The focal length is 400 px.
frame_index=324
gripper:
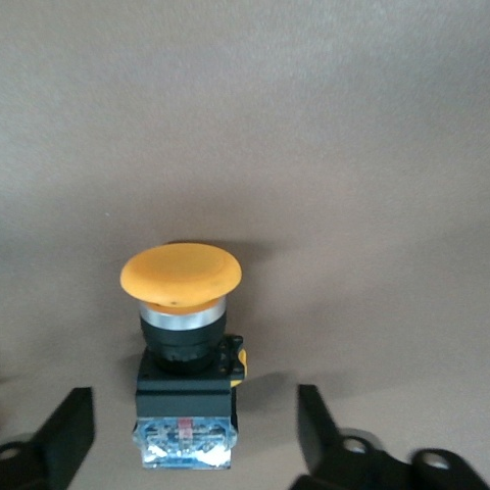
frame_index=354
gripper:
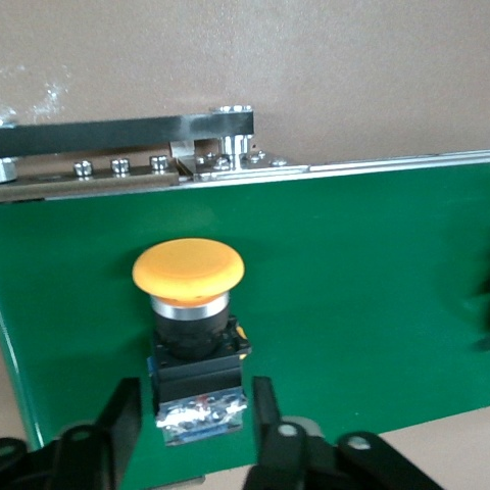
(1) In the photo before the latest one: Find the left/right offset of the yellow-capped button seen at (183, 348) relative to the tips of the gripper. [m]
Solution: left by 0.002 m
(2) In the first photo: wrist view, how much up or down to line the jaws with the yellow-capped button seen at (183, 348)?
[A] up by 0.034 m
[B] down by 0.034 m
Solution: [A]
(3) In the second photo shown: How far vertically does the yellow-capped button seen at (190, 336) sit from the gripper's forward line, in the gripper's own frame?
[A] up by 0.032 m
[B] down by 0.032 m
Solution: [A]
